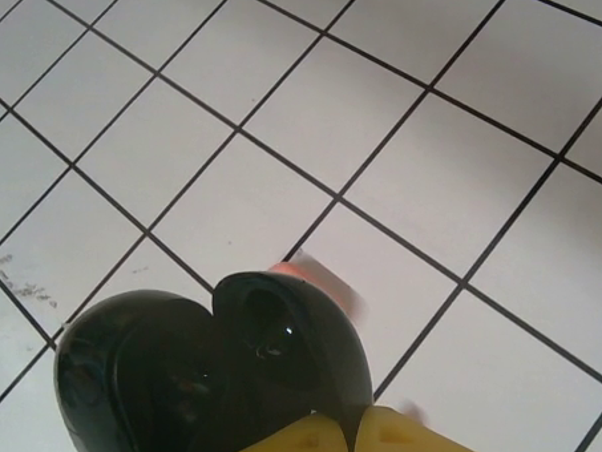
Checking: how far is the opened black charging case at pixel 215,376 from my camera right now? approximately 0.081 m
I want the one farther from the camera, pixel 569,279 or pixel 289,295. pixel 569,279
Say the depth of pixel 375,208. approximately 0.339 m
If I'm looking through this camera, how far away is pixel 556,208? approximately 0.304 m
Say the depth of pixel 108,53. approximately 0.469 m
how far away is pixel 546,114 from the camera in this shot approximately 0.328 m
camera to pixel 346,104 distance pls approximately 0.377 m
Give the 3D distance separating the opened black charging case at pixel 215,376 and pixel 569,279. approximately 0.264 m
